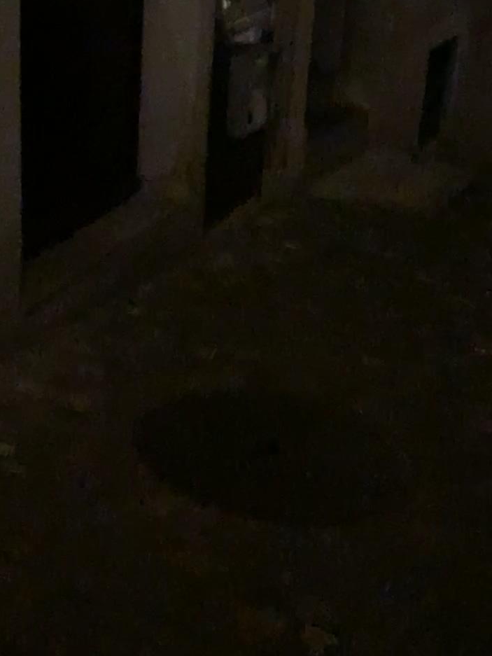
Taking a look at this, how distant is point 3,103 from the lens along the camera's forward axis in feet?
9.24

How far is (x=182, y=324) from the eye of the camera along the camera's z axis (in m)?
3.52

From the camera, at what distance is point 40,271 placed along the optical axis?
11.4ft

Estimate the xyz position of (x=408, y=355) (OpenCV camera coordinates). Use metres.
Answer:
(0.52, 0.09, 3.54)

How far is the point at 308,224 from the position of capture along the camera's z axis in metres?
4.83

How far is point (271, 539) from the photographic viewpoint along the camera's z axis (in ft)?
7.91

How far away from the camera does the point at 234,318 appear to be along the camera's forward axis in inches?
143

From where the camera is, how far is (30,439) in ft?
8.80

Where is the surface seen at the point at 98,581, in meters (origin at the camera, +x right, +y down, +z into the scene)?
(-0.29, 0.49, 2.18)

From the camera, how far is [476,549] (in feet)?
8.09

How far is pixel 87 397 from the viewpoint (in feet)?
9.63

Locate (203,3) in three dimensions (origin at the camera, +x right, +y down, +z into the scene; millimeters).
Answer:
(-147, -1121, 3794)
